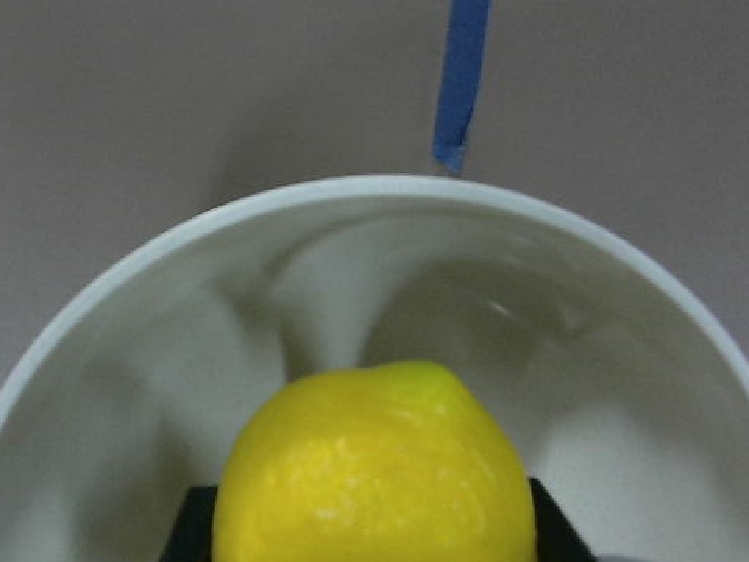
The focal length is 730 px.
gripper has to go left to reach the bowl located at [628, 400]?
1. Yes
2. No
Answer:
2.
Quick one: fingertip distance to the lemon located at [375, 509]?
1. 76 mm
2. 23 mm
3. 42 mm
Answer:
3.
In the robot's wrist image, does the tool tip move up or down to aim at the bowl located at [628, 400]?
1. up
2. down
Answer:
1.
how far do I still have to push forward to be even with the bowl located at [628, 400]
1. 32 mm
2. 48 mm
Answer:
1.
